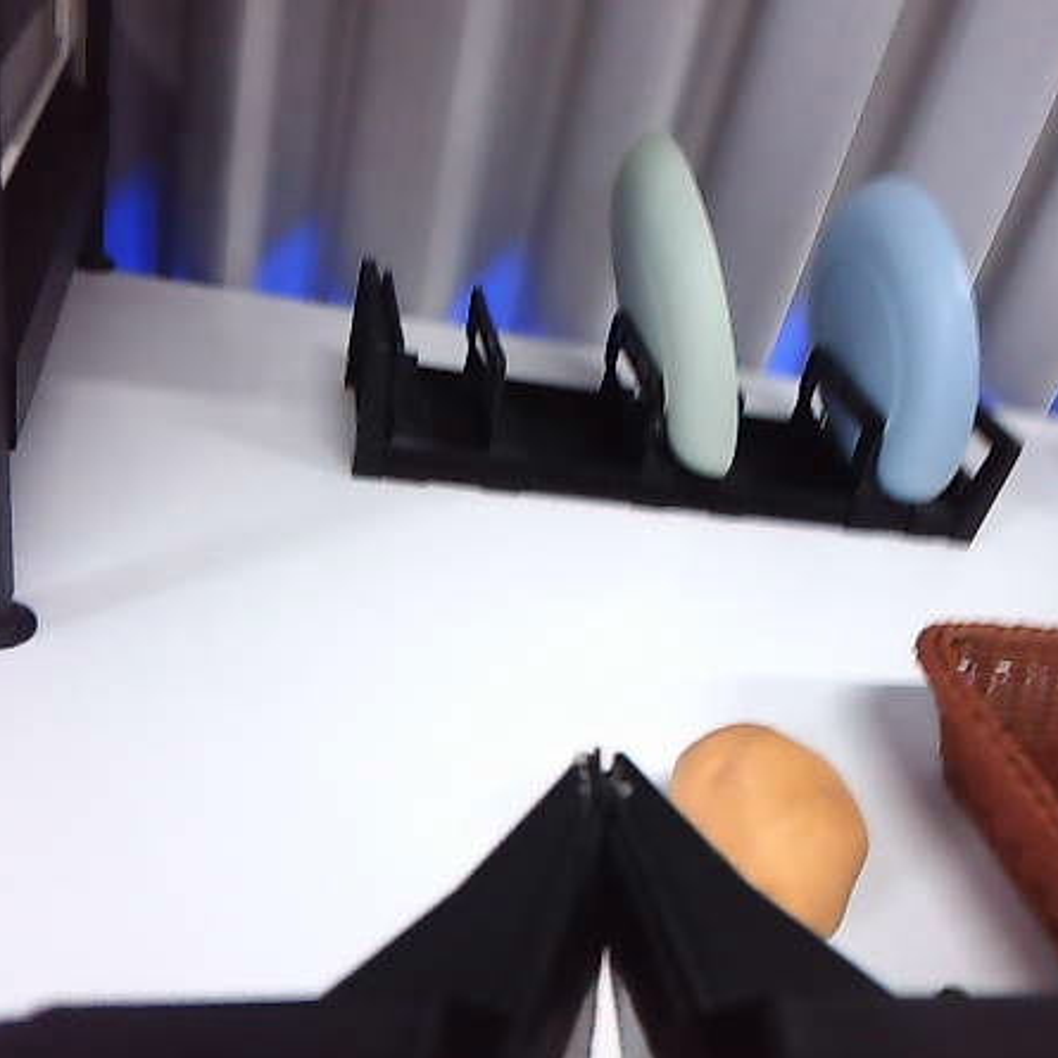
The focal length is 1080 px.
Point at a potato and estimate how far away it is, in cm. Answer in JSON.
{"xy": [776, 816], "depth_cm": 36.3}
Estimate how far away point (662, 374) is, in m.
0.601
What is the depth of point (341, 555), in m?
0.520
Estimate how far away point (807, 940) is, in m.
0.087
